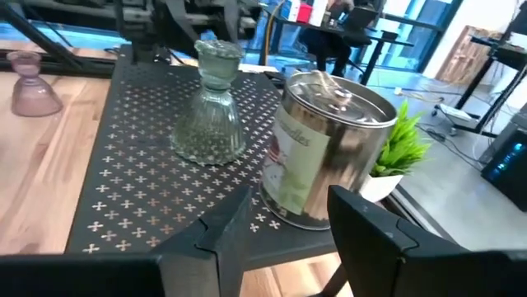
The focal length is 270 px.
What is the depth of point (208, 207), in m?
0.193
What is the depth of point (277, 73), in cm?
78.9
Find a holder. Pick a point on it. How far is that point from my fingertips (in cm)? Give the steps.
Where the fingertips would meet: at (294, 194), depth ≈ 10.9 cm
Holder: at (209, 115), depth ≈ 22.0 cm
Ahead = object depth − fingertip depth = 22.0 − 10.9 = 11.1 cm
Right of the fingertips ≈ -5.9 cm
Down from the fingertips ≈ -4.5 cm
Distance = √(ahead² + right² + down²) = √(11.1² + (-5.9)² + (-4.5)²) = 13.4 cm
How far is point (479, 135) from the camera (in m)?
3.133
